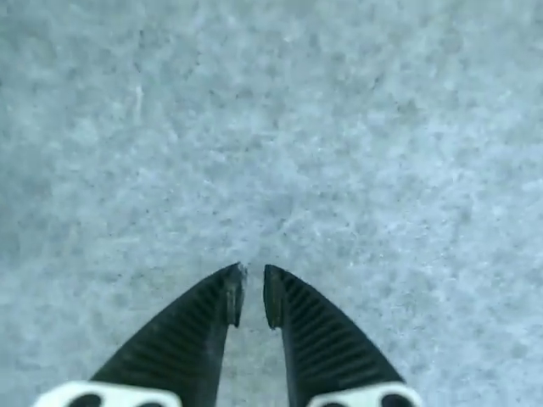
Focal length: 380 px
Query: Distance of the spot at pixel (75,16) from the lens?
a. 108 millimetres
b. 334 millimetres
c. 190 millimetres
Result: a. 108 millimetres
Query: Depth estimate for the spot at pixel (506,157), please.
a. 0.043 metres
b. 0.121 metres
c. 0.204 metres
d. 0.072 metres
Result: b. 0.121 metres
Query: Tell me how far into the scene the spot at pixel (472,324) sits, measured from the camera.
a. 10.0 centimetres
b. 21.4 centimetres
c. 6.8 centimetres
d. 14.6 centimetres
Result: d. 14.6 centimetres
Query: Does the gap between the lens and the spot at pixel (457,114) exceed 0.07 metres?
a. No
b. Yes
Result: b. Yes
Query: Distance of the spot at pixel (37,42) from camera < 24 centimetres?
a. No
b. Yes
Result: b. Yes
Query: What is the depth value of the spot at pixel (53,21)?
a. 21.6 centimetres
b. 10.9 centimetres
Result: b. 10.9 centimetres
